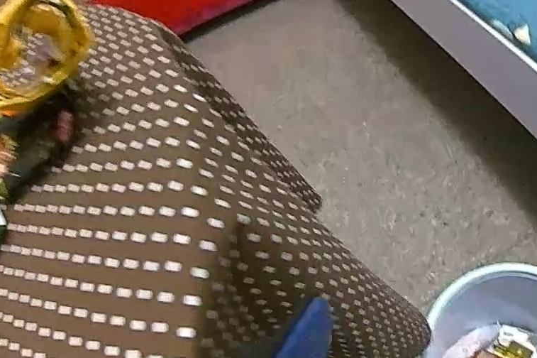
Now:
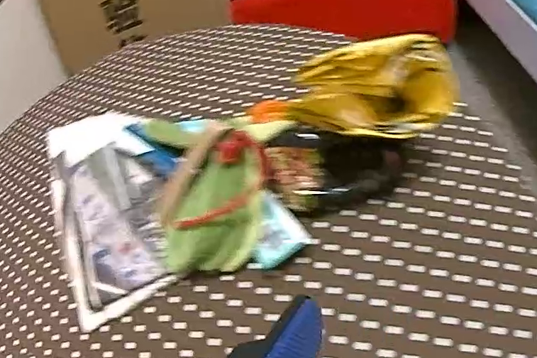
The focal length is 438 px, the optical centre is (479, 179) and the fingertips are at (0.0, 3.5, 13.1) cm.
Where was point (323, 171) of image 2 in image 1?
[14, 154]
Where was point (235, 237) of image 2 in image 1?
out of view
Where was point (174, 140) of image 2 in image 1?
out of view
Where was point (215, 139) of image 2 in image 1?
out of view
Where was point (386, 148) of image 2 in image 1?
[61, 110]
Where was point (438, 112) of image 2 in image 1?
[65, 59]
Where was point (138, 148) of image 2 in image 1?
out of view
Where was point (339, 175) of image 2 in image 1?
[23, 153]
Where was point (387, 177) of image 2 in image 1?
[54, 141]
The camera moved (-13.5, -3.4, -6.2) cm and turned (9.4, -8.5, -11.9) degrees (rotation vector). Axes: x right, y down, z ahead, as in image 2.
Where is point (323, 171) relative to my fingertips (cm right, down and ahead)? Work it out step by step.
Same point in image 1: (14, 154)
Lens distortion: too large to triangulate
Depth: about 23.0 cm
Right of the camera: about -8.6 cm
Down from the camera: about -0.5 cm
Offset = (right, down, depth) - fingertips = (-8.6, -0.5, 23.0) - (0.0, 3.5, 13.1) = (-8.6, -4.0, 9.9) cm
If I closed now, would that point be between the fingertips? no
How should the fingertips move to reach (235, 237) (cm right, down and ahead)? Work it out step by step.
Same point in image 1: out of view, so can't triangulate
Depth: about 19.5 cm
Right of the camera: about -12.3 cm
Down from the camera: about 2.9 cm
Offset = (right, down, depth) - fingertips = (-12.3, 2.9, 19.5) - (0.0, 3.5, 13.1) = (-12.3, -0.6, 6.4) cm
If I closed now, would that point be between the fingertips? no
